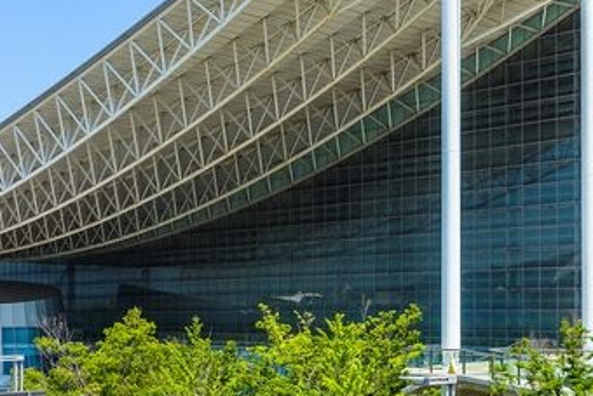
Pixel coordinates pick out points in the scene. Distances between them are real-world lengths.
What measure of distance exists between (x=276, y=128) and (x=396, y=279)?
9918 millimetres

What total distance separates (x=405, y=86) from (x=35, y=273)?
1414 inches

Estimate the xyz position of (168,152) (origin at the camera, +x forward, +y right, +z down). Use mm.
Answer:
(60056, -6648, -2373)

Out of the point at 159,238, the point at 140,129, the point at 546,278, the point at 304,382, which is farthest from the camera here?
the point at 159,238

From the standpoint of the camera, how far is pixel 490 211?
5093 cm

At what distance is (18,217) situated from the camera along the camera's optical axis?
65.7 m

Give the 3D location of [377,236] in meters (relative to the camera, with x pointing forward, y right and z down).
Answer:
(57.45, 4.09, 1.93)

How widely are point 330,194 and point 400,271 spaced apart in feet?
20.8

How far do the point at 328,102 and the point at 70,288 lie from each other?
2844 cm

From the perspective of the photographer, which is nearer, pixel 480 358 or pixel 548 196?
pixel 480 358

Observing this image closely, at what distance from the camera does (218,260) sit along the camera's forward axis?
221 feet

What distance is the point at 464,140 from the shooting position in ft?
171

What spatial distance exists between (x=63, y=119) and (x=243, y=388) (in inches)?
857

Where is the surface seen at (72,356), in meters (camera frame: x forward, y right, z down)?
(39.61, -7.59, 5.39)

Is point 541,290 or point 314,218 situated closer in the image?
point 541,290

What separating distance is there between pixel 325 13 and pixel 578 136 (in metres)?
11.9

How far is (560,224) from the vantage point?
48.3m

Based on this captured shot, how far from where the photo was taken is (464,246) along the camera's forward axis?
5182 cm

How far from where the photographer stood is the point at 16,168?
185 ft

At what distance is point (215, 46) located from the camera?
158 feet

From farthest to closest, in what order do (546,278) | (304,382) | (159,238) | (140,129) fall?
1. (159,238)
2. (140,129)
3. (546,278)
4. (304,382)

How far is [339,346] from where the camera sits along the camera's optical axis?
29155 millimetres

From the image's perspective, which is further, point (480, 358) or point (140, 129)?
point (140, 129)
